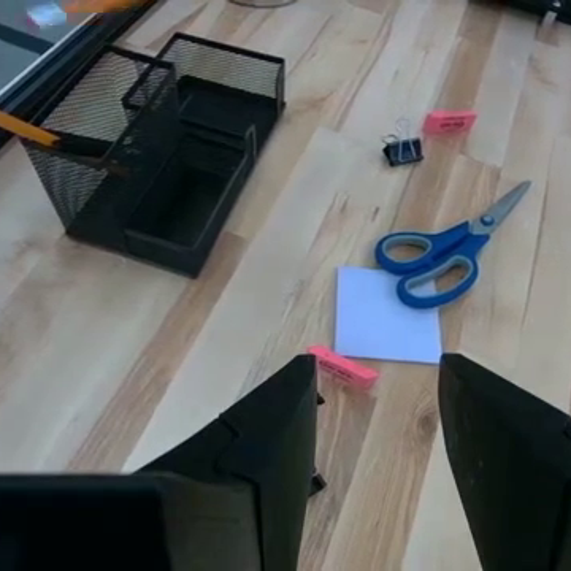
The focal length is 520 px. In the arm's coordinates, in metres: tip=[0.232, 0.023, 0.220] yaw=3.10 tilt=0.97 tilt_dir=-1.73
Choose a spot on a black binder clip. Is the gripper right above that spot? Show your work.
Black binder clip: pixel (403, 149)
Where the gripper would land: (290, 549)
Error right in the image: about 0.085 m
Error up in the image: about 0.325 m
Image right, in the arm's axes = (cos(yaw), sin(yaw)) = (cos(3.10), sin(3.10)) = (-0.999, 0.042)
Image up, in the arm's axes = (-sin(yaw), cos(yaw)) = (-0.042, -0.999)
Move = error right * image right + error up * image up = 0.085 * (-0.999, 0.042) + 0.325 * (-0.042, -0.999) = (-0.099, -0.321) m
Goal = tip + move = (0.232, 0.023) + (-0.099, -0.321) = (0.133, -0.298) m
Distance to move = sqrt((-0.099)^2 + (-0.321)^2) = 0.336 m
Lined up (within 0.02 m)? 0.336 >= 0.02, so no
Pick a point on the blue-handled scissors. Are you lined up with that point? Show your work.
Blue-handled scissors: pixel (452, 246)
Where the gripper would land: (290, 549)
Error right in the image: about 0.117 m
Error up in the image: about 0.218 m
Image right, in the arm's axes = (cos(yaw), sin(yaw)) = (cos(3.10), sin(3.10)) = (-0.999, 0.042)
Image up, in the arm's axes = (-sin(yaw), cos(yaw)) = (-0.042, -0.999)
Move = error right * image right + error up * image up = 0.117 * (-0.999, 0.042) + 0.218 * (-0.042, -0.999) = (-0.126, -0.213) m
Goal = tip + move = (0.232, 0.023) + (-0.126, -0.213) = (0.106, -0.190) m
Distance to move = sqrt((-0.126)^2 + (-0.213)^2) = 0.247 m
Lined up (within 0.02 m)? 0.247 >= 0.02, so no
